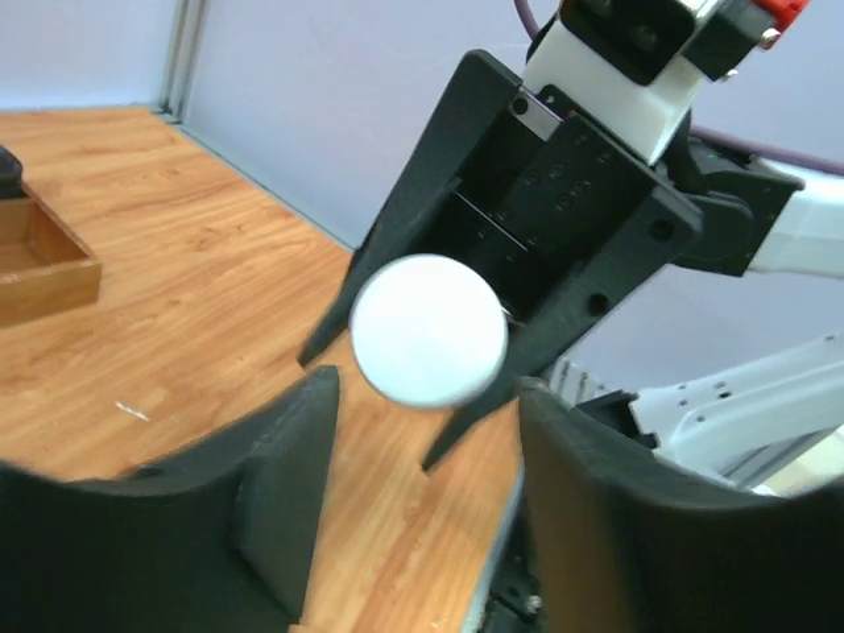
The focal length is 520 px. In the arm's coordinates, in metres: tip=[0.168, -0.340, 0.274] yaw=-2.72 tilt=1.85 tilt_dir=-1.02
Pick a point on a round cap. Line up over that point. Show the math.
Round cap: pixel (429, 322)
Spot straight below the gripper: (427, 385)
Gap right in the image ≈ -0.008 m
Gap up in the image ≈ 0.004 m
Image right, in the arm's axes = (cos(yaw), sin(yaw)) = (cos(-2.72), sin(-2.72)) = (-0.912, -0.409)
Image up, in the arm's axes = (-sin(yaw), cos(yaw)) = (0.409, -0.912)
Move = gap right × image right + gap up × image up = -0.008 × (-0.912, -0.409) + 0.004 × (0.409, -0.912) = (0.009, 0.000) m
Goal = tip + move = (0.168, -0.340) + (0.009, 0.000) = (0.177, -0.340) m
Length of the move = √(0.009² + 0.000²) = 0.009 m
Lined up before the move (within 0.02 m)? 0.009 < 0.02, so yes
